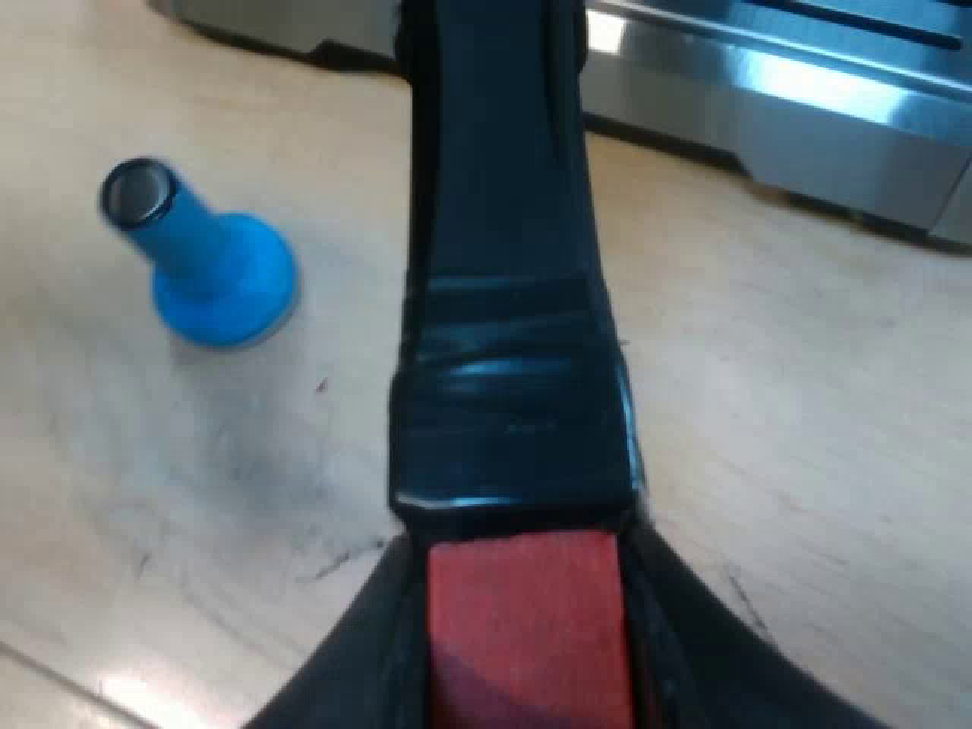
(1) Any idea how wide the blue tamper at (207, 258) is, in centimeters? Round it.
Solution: ~7 centimeters
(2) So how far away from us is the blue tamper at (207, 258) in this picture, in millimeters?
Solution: ~297 millimeters
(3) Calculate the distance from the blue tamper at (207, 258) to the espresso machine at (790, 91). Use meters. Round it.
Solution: ~0.19 meters
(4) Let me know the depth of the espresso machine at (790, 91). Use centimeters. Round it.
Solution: ~28 centimeters
